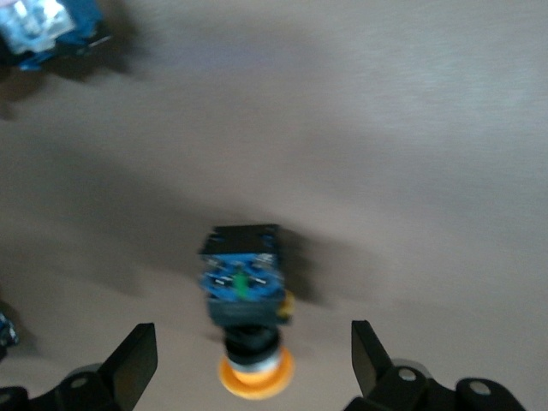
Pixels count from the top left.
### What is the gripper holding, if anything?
Nothing

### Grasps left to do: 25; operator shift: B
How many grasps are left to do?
25 grasps

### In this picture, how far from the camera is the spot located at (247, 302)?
~14.6 cm

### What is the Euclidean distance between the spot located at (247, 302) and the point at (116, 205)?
~8.2 cm

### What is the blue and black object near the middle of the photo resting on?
It is resting on a plain pale grey surface.

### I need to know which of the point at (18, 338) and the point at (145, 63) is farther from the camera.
the point at (18, 338)

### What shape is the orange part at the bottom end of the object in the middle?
Round

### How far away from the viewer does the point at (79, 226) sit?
~17.2 cm

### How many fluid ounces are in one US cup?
There are 8 fluid ounces in one US cup.

